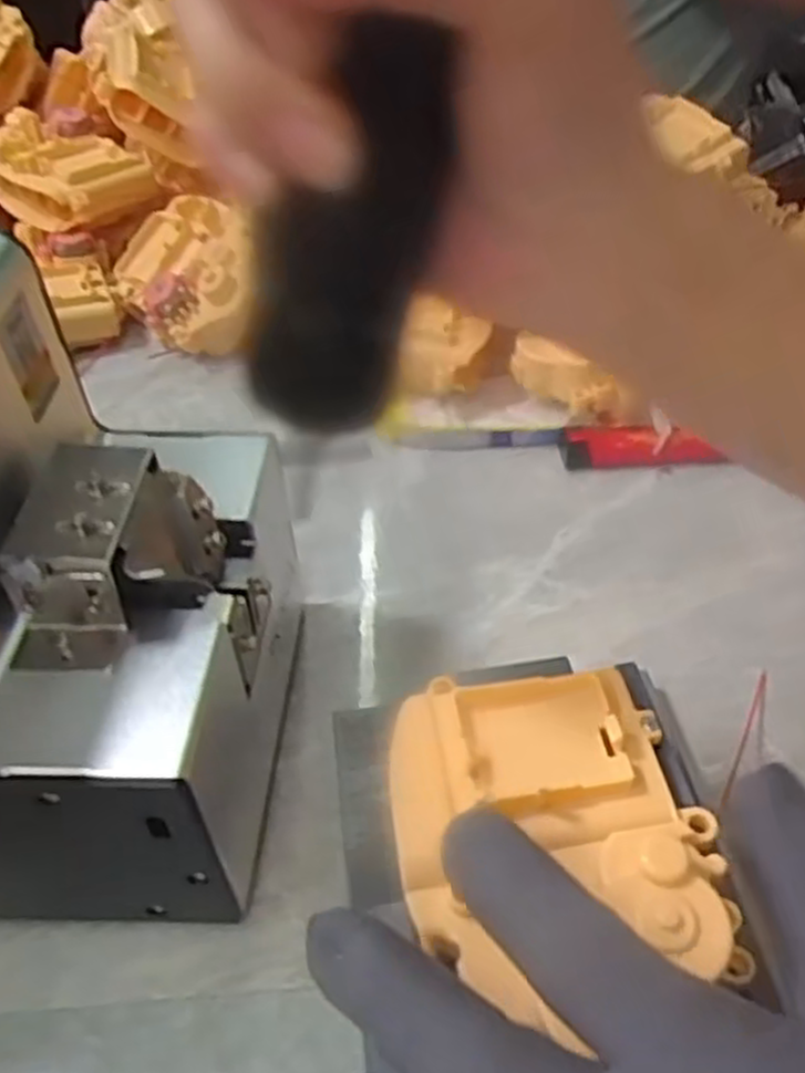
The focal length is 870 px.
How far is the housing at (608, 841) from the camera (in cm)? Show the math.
Opposite edges: (585, 672), (585, 1056)
Physical span ≈ 9.3 cm
Span in pixels = 1056 − 672 = 384 px
Depth = focal length × physical span ÷ span in pixels = 870 × 9.3 ÷ 384 = 21.1 cm
